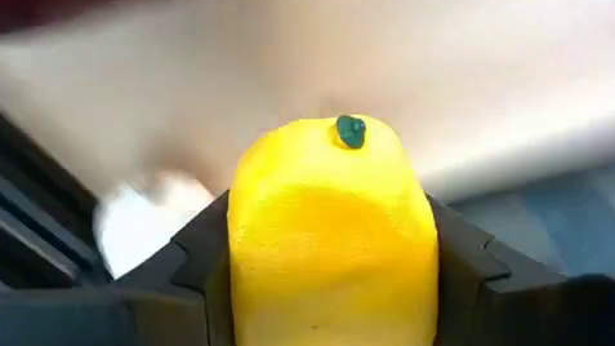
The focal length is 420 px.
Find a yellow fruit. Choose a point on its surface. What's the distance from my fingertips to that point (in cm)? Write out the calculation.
Where the fingertips would meet: pixel (320, 209), depth ≈ 11.0 cm
Yellow fruit: pixel (334, 247), depth ≈ 7.2 cm
Forward = object depth - fingertip depth = 7.2 - 11.0 = -3.8 cm
Right of the fingertips ≈ -0.1 cm
Down from the fingertips ≈ 0.0 cm
Distance = √(forward² + right² + down²) = √((-3.8)² + (-0.1)² + 0.0²) = 3.8 cm
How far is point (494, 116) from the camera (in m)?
0.153
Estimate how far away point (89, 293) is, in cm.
3.6
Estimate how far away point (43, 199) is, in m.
0.168
